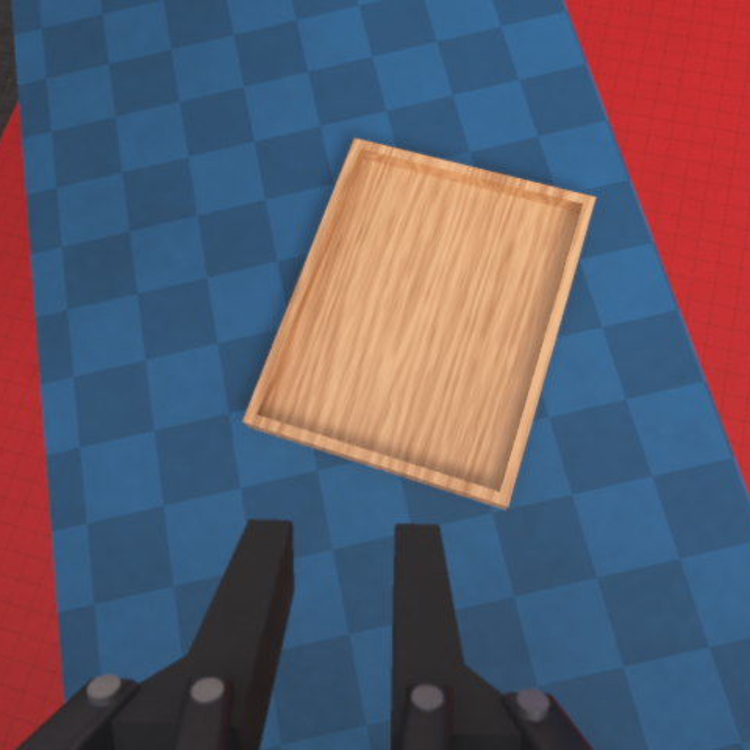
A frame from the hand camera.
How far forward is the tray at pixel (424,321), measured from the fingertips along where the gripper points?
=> 23 centimeters.
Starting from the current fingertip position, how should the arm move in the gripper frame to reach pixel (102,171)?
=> Left 16 centimeters, up 5 centimeters, forward 30 centimeters.
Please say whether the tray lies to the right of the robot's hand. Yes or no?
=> Yes.
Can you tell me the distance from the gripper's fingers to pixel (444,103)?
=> 33 centimeters.
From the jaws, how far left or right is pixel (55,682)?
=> Left 15 centimeters.
